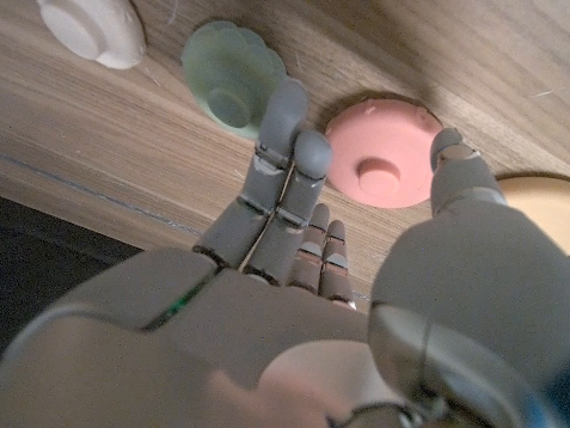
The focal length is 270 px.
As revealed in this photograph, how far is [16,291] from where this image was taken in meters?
0.596

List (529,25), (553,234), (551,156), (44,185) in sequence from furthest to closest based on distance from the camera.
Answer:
1. (44,185)
2. (553,234)
3. (551,156)
4. (529,25)

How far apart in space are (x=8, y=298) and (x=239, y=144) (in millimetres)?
634

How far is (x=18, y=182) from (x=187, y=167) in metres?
0.407

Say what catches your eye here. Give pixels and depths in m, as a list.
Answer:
- green disk (233,73): 0.148 m
- whitish disk (89,25): 0.153 m
- salmon disk (382,147): 0.151 m

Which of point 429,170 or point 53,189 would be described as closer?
point 429,170

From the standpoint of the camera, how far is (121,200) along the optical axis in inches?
17.01

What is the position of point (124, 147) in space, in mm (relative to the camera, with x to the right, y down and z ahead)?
(-156, -61, 298)

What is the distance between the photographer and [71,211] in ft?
1.849

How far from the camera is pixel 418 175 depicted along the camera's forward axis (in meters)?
0.156

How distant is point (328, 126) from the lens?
165 millimetres

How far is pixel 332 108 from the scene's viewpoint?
16.5 cm

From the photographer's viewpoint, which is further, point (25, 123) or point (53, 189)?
point (53, 189)

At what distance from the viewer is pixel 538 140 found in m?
0.129

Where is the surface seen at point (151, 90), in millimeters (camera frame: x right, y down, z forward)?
(-94, -82, 213)

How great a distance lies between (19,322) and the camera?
57.5 cm

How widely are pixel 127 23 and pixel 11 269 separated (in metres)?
0.666

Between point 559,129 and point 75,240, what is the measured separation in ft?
2.593
